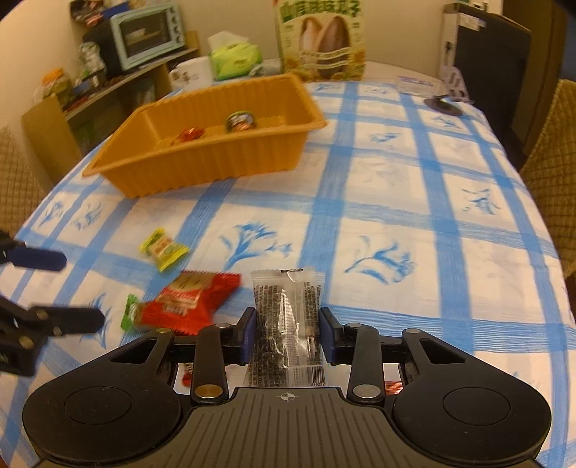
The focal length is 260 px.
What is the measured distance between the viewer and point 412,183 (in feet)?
0.889

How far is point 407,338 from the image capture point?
3.17 inches

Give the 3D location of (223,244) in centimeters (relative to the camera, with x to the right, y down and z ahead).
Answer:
(-5.6, -0.4, 23.3)

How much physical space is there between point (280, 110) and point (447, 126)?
286 millimetres

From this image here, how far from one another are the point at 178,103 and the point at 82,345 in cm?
36.9

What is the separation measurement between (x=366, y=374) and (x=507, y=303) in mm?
197

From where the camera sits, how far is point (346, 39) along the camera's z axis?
1.455 feet

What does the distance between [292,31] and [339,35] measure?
0.334 feet

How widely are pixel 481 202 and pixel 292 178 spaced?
0.726 ft

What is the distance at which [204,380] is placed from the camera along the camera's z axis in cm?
6.1

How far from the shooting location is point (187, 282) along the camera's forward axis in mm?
170

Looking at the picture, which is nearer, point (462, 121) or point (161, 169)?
point (161, 169)

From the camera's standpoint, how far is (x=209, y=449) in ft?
0.127

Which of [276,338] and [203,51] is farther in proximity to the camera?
[203,51]

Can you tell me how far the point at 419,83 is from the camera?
0.449m

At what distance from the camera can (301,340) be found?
128mm

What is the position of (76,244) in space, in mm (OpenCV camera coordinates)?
(-256, -5, 252)

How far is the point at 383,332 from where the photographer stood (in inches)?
6.76

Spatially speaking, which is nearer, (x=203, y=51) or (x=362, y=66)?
(x=362, y=66)

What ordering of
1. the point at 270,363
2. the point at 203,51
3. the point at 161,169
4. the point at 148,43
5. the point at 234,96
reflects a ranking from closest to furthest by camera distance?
the point at 270,363 < the point at 161,169 < the point at 234,96 < the point at 148,43 < the point at 203,51

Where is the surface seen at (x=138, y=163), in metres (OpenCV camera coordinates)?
(-0.156, -0.089, 0.242)

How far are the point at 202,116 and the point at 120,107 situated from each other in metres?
1.232

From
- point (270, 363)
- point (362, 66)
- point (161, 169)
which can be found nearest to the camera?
point (270, 363)
